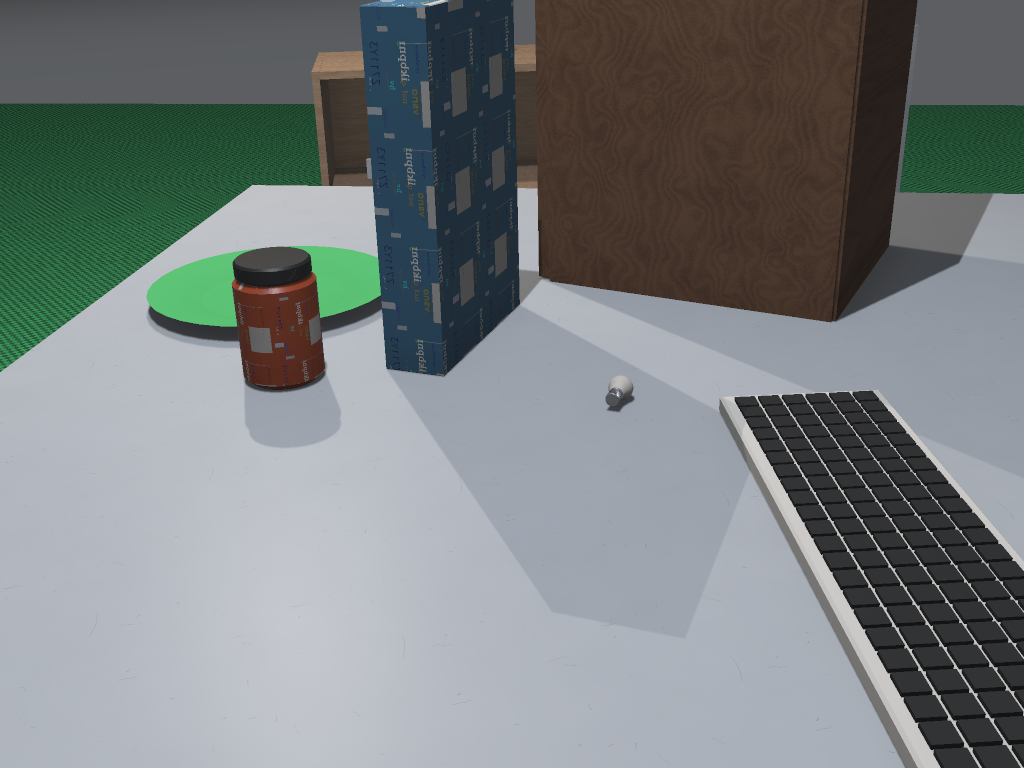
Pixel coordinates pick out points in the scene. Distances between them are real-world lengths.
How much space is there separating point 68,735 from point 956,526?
53.8 centimetres

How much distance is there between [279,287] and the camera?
0.939 m

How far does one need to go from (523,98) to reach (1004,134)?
302.8 cm

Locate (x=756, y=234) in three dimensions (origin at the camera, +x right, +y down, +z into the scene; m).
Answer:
(0.234, -0.143, 1.093)

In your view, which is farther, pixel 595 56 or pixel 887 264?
pixel 887 264

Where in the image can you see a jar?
(278,317)

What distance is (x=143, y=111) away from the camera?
5455 millimetres

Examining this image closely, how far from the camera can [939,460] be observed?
83.6 cm

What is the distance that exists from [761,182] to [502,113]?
9.91 inches

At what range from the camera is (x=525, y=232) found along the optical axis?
4.551 ft

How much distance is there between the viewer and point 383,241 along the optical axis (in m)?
0.963

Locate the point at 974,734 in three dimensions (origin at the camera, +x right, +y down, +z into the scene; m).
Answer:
(0.223, 0.169, 0.549)

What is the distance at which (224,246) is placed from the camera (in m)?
1.363

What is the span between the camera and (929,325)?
107.9cm

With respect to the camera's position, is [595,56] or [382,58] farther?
[595,56]

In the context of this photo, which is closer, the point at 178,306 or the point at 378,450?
the point at 378,450

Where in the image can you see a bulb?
[619,390]

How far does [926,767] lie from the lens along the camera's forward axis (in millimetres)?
534

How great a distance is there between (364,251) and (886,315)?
0.588 metres
